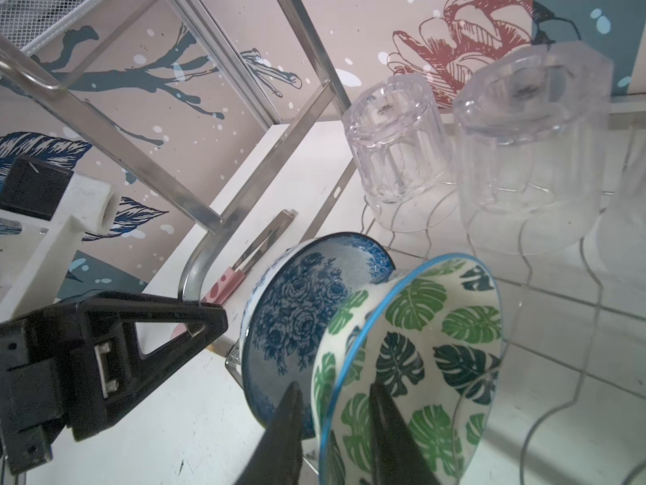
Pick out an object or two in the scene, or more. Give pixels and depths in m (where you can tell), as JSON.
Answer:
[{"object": "blue-white bowl", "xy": [298, 310], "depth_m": 0.195}, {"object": "green-leaf bowl", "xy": [432, 336]}]

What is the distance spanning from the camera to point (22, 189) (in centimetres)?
16.0

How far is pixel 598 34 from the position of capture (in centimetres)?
25.2

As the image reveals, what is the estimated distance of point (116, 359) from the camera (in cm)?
16.2

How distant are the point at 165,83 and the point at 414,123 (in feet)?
1.864

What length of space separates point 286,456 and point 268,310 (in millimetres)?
110

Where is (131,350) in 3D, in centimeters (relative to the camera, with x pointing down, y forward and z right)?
(6.0, 16.9, -11.4)

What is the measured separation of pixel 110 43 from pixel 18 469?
1.956 feet

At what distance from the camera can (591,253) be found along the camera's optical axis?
19.8cm

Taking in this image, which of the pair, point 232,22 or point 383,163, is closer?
point 383,163

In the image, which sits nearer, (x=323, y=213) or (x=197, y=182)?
(x=323, y=213)

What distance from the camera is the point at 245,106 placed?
0.665 meters

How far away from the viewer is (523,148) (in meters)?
0.139

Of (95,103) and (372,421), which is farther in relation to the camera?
(95,103)

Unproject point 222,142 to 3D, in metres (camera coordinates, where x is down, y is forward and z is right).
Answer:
(-0.220, 0.649, -0.234)

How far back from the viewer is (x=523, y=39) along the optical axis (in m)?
0.289

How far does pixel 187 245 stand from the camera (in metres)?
0.552

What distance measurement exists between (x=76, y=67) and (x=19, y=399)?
546 millimetres
